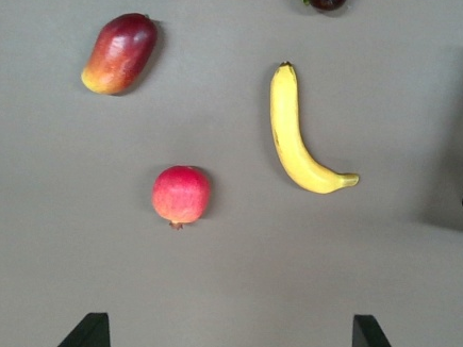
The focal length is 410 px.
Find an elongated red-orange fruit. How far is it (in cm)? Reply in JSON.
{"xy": [127, 42], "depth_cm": 51.4}
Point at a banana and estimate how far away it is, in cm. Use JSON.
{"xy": [309, 175], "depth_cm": 55.6}
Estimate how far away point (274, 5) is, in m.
0.55
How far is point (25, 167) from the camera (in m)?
0.61
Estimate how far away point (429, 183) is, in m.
0.59
